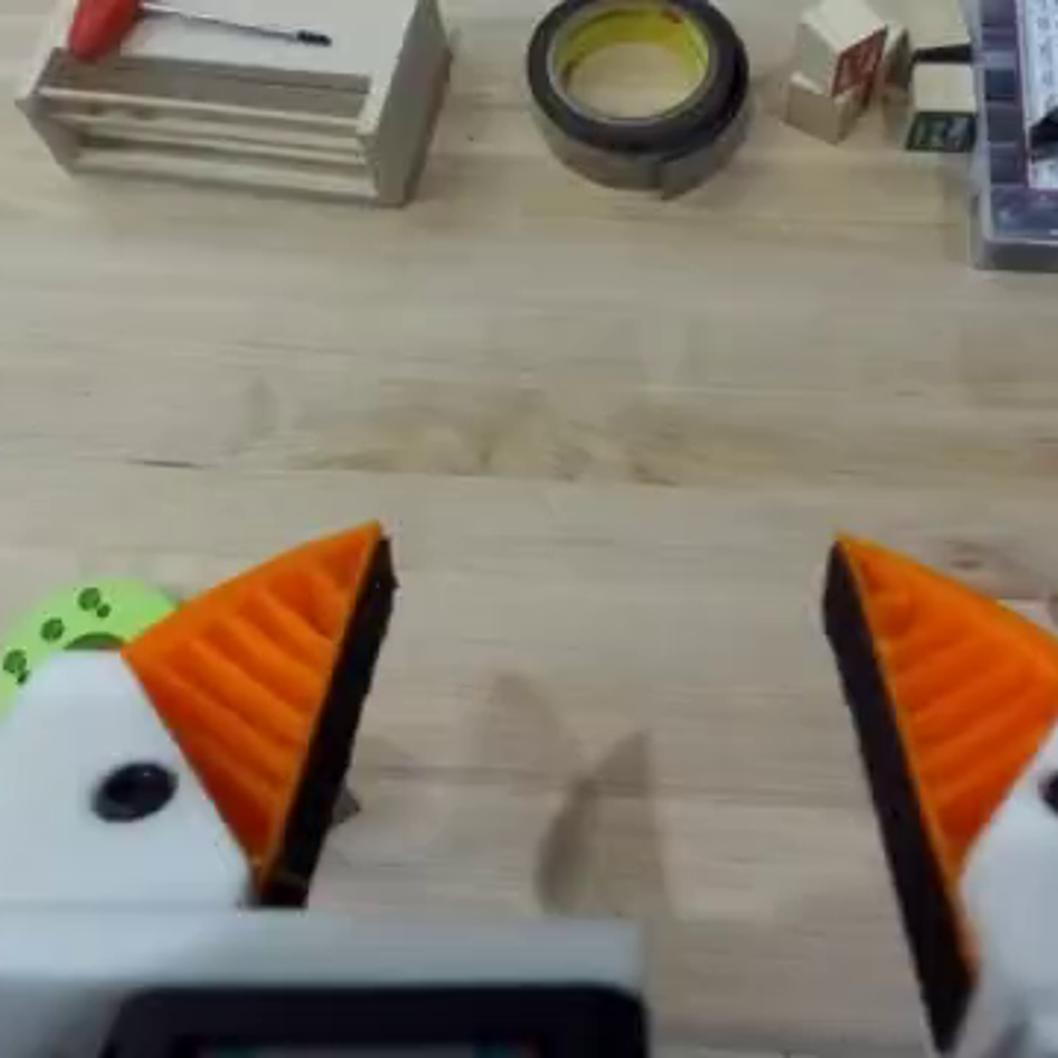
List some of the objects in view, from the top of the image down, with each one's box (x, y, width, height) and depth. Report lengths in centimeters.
- black tape roll: [526, 0, 223, 194]; 52.1 cm
- wooden box: [18, 0, 432, 206]; 51.4 cm
- small wooden block: [873, 18, 41, 79]; 53.9 cm
- small wooden block: [902, 65, 77, 88]; 52.0 cm
- small wooden block: [782, 73, 85, 71]; 53.6 cm

